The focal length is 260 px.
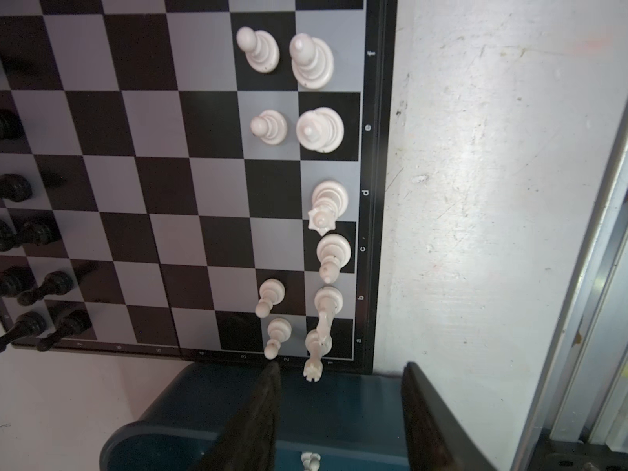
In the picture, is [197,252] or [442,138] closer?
[442,138]

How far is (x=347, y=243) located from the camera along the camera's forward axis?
0.497 feet

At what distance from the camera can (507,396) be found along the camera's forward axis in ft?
0.637

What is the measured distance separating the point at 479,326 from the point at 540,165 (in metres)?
0.107

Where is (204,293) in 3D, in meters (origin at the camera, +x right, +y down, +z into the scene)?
(-0.072, 0.036, 0.185)

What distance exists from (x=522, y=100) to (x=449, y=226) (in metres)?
0.074

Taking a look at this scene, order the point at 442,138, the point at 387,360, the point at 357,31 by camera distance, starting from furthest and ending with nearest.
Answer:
1. the point at 387,360
2. the point at 442,138
3. the point at 357,31

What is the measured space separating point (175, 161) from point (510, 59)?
0.189 metres

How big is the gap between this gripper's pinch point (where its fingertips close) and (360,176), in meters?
0.095

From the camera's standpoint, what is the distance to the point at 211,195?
0.528 ft

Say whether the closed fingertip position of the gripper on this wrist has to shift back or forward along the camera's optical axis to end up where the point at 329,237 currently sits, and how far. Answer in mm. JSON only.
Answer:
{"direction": "forward", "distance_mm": 57}

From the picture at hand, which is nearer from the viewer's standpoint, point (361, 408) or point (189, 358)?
point (361, 408)

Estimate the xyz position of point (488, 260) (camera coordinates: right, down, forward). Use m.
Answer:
(0.114, 0.015, 0.162)

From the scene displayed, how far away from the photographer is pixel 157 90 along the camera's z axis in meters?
0.147

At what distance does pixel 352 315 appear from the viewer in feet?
0.564

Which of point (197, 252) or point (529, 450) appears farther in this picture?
point (529, 450)

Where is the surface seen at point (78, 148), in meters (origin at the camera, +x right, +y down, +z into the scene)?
(-0.135, -0.047, 0.166)

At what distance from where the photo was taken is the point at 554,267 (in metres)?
0.156

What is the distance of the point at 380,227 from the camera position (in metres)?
0.151

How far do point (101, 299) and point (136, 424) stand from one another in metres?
0.085

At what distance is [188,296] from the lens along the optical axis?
18.9 cm

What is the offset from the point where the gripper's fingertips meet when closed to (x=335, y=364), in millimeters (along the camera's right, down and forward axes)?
(8, 36, 94)

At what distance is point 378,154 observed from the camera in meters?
0.137

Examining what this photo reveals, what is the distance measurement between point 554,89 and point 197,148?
0.195m

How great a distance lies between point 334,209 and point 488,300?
0.420 feet

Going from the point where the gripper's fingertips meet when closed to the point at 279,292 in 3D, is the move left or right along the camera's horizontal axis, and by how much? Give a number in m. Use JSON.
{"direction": "left", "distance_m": 0.029}

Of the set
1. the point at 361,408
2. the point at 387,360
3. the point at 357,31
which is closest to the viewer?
the point at 357,31
